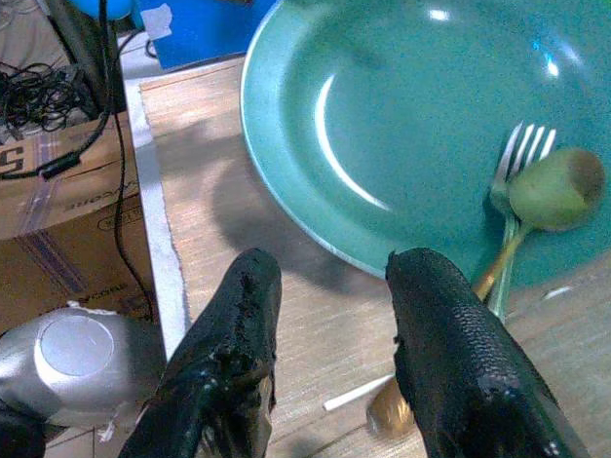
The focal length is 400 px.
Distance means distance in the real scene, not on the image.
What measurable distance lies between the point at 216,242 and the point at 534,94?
19.2 cm

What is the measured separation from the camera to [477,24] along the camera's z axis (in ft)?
0.750

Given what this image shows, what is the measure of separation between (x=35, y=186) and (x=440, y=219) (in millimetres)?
722

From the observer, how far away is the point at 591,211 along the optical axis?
6.83 inches

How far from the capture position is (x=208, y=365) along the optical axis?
6.2 cm

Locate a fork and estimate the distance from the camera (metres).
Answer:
[512,171], 0.193 metres

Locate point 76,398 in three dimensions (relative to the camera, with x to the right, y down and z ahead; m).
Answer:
(-0.181, 0.134, 0.316)

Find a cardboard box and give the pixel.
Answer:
[54, 181]

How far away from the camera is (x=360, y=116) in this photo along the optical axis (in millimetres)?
221

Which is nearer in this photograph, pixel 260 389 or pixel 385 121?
pixel 260 389

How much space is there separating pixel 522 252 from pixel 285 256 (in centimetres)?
10.9

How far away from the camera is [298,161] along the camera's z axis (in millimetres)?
205

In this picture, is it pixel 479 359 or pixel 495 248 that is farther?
pixel 495 248

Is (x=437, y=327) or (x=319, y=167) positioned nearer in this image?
(x=437, y=327)

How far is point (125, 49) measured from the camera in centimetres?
48.1

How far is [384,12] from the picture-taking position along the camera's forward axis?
229mm

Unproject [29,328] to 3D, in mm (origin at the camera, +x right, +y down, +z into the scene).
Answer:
(-235, 85, 339)

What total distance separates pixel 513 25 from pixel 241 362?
9.69 inches

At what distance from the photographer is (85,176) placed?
668 mm
